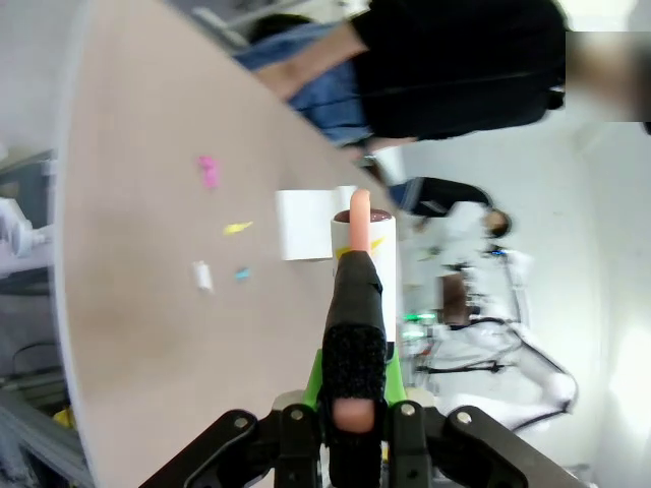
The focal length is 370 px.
Prompt: Work out how much farther the point at (272, 194) lies from the camera than the table at (132, 334) does. [inches] No need to be exact.
Response: The point at (272, 194) sits 10 inches further back.

Prompt: Work out how much farther the point at (549, 434) lies from the camera than the point at (170, 269) does. [inches] No need to be exact.
Response: The point at (549, 434) sits 121 inches further back.

Prompt: Work out how much farther the point at (584, 270) lies from the camera than the point at (225, 231) does. [inches] No need to be exact.
Response: The point at (584, 270) sits 118 inches further back.

Prompt: Work out how much farther the point at (273, 128) lies from the camera than the point at (190, 390) does. [inches] No need to be exact.
Response: The point at (273, 128) sits 9 inches further back.

Prompt: What depth would a depth sensor at the camera report for the scraps at (208, 172) (inches)? No need to be exact.
Response: Maybe 15 inches.

Prompt: Estimate, in the real 3D scene, the distance from the point at (584, 270) to the table at (132, 334). [inches] No need to be exact.
Response: That's roughly 171 inches.

